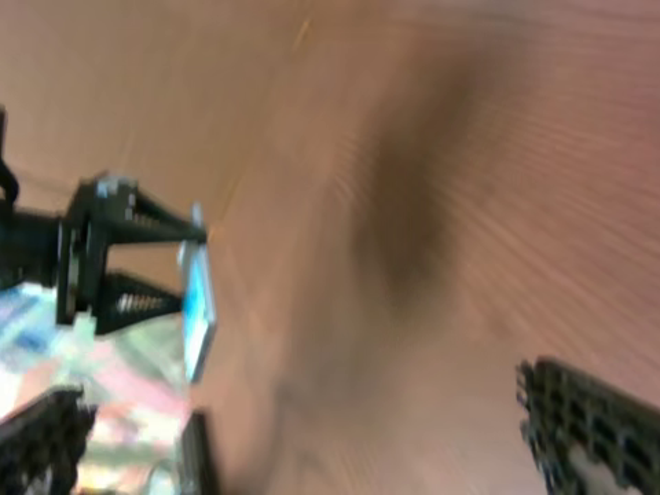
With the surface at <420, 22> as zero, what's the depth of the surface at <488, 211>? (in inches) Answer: Close to -6.3 inches.
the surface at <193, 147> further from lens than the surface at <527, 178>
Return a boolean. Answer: True
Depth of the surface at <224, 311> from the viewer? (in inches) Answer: 27.9 inches, roughly.
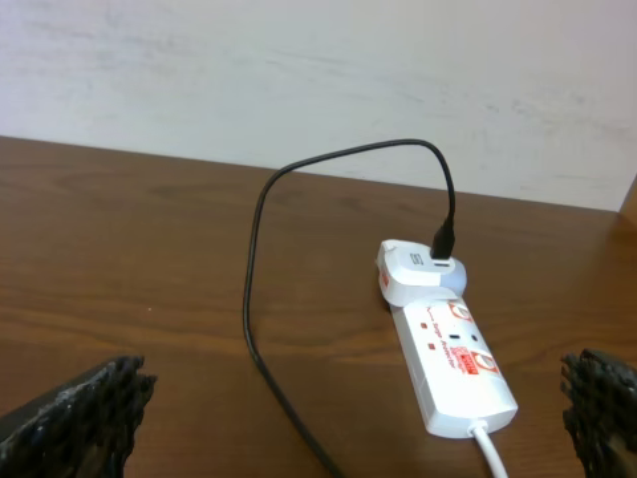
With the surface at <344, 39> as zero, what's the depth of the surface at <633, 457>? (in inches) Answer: Close to -17.9 inches.
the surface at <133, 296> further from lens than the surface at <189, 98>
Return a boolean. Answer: False
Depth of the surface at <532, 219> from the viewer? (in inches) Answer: 22.6 inches, roughly.
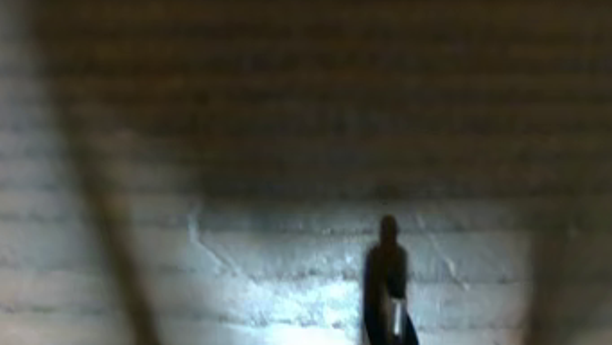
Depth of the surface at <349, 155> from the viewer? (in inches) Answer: 2.7 inches, roughly.
